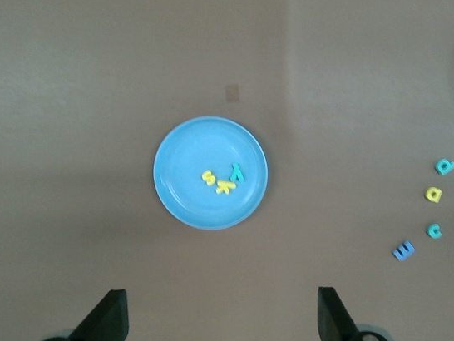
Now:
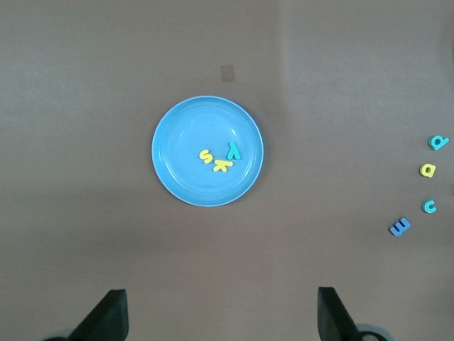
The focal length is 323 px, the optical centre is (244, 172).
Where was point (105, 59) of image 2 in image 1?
[106, 77]
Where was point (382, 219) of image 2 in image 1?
[386, 242]
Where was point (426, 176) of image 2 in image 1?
[432, 201]
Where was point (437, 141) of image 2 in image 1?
[444, 166]
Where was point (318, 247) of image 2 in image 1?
[320, 270]
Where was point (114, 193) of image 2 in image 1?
[114, 213]
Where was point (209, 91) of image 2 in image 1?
[213, 111]
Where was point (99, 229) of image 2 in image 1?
[98, 249]
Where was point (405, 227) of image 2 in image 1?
[409, 251]
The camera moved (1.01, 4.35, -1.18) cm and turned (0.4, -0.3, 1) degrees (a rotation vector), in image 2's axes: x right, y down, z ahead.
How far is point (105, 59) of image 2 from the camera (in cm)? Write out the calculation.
Same point in image 1: (106, 77)
Lens distortion: small
Corrected for the turn = (106, 77) rotated by (-0.4, 0.3, -1) degrees = (107, 82)
Disparity in y = 82 − 59 = 23 px
Pixels from centre = 82 − 172 = -90 px
Depth = (focal length × move down − pixels from centre × move ahead) ÷ disparity = (323 × 4.35 − (-90) × (-1.18)) ÷ 23 = (1405.05 − 106.2) ÷ 23 = 1298.85 ÷ 23 = 56.5 cm
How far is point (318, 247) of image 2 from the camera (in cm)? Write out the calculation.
Same point in image 1: (320, 270)
Lens distortion: small
Corrected for the turn = (320, 270) rotated by (-0.4, 0.3, -1) degrees = (324, 271)
Disparity in y = 271 − 247 = 24 px
Pixels from centre = 271 − 172 = 99 px
Depth = (focal length × move down − pixels from centre × move ahead) ÷ disparity = (323 × 4.35 − 99 × (-1.18)) ÷ 24 = (1405.05 − (-116.82)) ÷ 24 = 1521.87 ÷ 24 = 63.4 cm
